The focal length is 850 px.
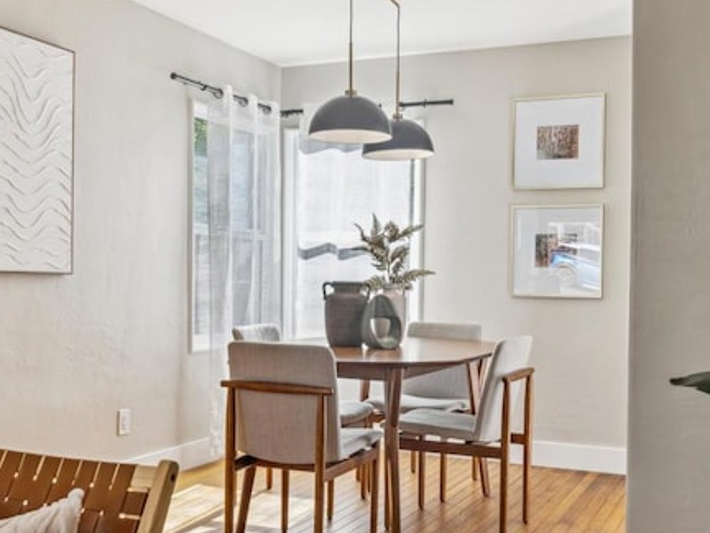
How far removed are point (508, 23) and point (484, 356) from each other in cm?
208

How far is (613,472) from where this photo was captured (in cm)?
490

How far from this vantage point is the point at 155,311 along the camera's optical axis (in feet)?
15.4

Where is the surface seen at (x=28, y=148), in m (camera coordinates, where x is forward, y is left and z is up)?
(3.84, 1.46, 0.53)

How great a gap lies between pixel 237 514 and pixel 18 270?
1.49m

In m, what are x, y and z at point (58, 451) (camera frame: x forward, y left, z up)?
(4.05, 1.41, -0.88)

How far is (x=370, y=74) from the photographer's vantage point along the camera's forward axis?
5.60 metres

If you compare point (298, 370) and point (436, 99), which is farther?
point (436, 99)

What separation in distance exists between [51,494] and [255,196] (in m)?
3.83

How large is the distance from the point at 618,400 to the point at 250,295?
2.32m

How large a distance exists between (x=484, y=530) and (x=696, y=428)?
5.62ft

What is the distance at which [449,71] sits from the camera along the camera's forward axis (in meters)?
5.36

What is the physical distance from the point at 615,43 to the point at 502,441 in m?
2.60

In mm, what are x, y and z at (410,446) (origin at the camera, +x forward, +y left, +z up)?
(3690, -241, -788)

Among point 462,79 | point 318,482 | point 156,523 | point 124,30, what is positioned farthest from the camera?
point 462,79

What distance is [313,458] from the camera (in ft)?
10.4

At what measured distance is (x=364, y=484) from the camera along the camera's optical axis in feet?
14.1

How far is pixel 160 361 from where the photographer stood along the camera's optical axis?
4.74 meters

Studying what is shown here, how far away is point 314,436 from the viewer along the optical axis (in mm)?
3147

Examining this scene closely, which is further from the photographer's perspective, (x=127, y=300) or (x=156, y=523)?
(x=127, y=300)

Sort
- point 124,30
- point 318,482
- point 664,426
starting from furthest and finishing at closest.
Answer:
point 124,30 → point 318,482 → point 664,426

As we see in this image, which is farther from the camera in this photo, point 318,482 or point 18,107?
point 18,107

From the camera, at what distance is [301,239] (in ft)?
18.9
